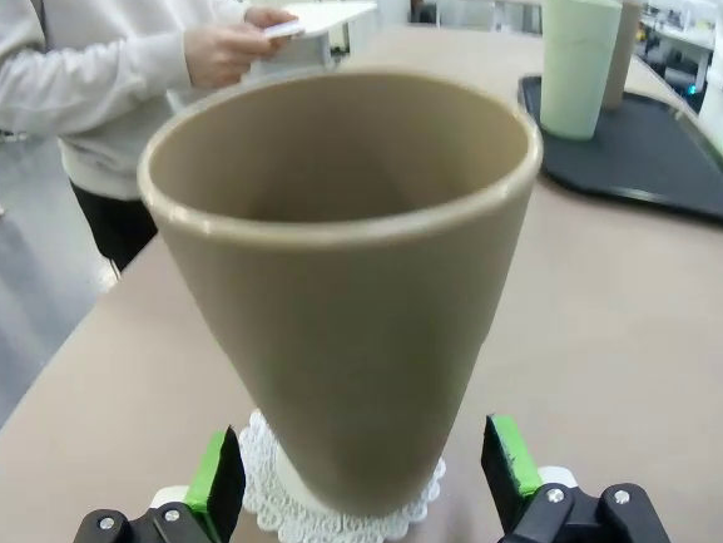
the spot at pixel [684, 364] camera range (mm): 223
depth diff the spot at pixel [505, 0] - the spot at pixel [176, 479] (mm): 1601
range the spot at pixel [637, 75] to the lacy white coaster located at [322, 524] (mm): 882
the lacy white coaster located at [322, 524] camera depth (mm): 175
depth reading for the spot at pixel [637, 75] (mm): 687
